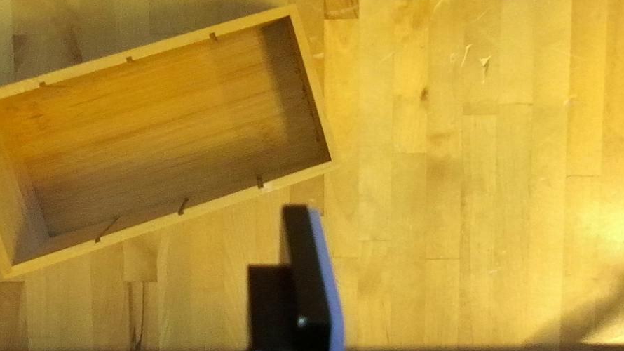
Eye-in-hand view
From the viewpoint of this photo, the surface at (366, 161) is 61.8 cm away.
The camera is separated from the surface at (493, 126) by 62.4 cm.
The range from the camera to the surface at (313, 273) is 12.2 cm.
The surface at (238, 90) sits 59.3 cm from the camera.
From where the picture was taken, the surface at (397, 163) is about 62.0 cm away.
